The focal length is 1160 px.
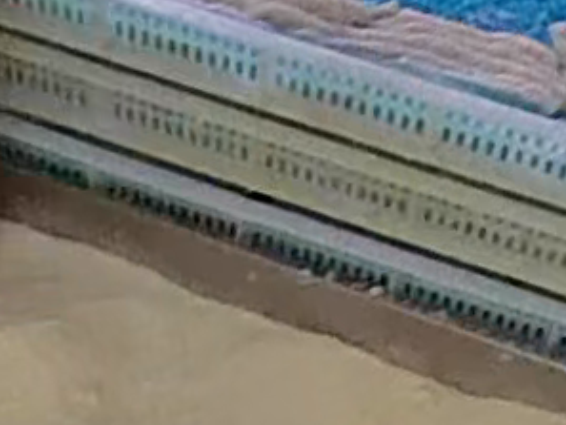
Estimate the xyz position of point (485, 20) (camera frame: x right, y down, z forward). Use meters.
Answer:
(0.132, -0.126, 0.744)

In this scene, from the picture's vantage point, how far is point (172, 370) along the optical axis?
2.285 ft

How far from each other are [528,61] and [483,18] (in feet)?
0.210

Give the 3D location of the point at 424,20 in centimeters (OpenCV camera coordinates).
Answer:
(8.9, -12.2, 72.5)

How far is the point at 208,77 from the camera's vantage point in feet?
2.204

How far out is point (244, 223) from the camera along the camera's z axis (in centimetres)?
71.6

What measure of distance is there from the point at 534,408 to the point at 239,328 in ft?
0.606

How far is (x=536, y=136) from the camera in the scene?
1.980ft

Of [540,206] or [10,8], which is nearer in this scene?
[540,206]

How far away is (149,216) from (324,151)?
132 millimetres

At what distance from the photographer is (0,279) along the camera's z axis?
72.6 centimetres

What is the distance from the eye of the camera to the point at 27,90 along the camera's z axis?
2.371 ft

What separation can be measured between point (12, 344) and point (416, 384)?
236 millimetres

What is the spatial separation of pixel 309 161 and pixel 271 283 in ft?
0.281

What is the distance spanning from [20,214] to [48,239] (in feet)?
0.090

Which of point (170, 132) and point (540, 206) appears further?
point (170, 132)

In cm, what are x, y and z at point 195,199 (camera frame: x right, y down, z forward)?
(-5.3, -0.9, 72.4)

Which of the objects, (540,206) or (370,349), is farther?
(370,349)

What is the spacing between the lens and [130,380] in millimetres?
688

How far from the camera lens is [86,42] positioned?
0.686 m

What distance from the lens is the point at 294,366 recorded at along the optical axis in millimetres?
712
